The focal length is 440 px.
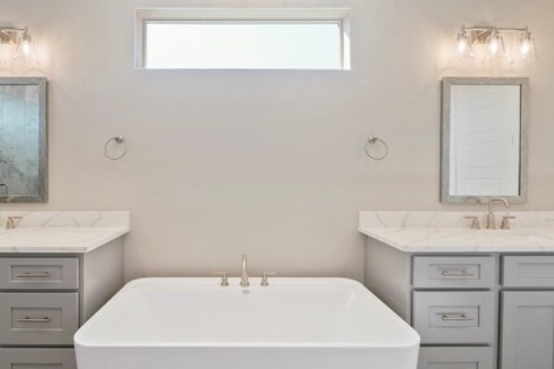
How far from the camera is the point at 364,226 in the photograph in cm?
284

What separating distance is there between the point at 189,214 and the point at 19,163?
1.14 metres

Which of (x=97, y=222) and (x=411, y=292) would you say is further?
(x=97, y=222)

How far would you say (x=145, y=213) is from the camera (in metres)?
2.77

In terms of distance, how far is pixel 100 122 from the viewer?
272 centimetres

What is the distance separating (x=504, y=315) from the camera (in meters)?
2.31

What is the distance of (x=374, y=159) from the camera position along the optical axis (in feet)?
9.37

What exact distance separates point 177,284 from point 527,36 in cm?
266

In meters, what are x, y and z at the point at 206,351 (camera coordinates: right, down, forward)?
(-0.28, 0.65, 1.74)

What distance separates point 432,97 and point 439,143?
0.98ft

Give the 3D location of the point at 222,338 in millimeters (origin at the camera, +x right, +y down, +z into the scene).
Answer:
(-315, 866, 2520)

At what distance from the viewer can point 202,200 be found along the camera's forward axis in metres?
2.79

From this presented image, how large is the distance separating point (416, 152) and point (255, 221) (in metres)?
1.13

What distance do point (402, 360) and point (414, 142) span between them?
4.90 feet

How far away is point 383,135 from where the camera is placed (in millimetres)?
2850

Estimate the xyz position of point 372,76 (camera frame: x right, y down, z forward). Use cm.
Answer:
(61, -70, 282)

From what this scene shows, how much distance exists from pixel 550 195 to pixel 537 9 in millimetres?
1207

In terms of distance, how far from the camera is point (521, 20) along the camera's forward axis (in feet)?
9.44

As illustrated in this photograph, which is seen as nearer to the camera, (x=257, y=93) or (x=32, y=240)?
(x=32, y=240)

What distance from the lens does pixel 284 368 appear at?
1.77 meters
